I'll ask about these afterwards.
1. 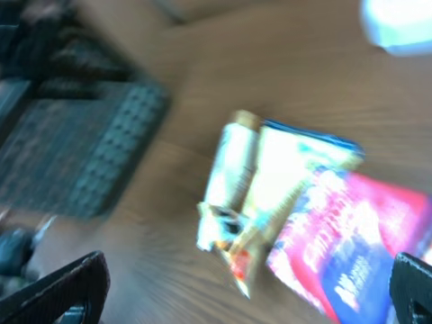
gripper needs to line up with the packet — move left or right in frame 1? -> right
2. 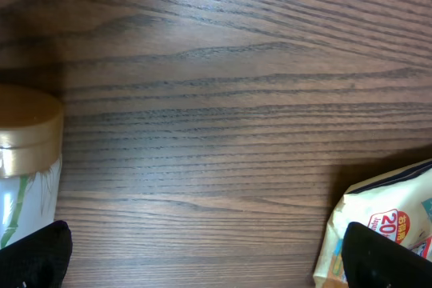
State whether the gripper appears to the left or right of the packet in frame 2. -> left
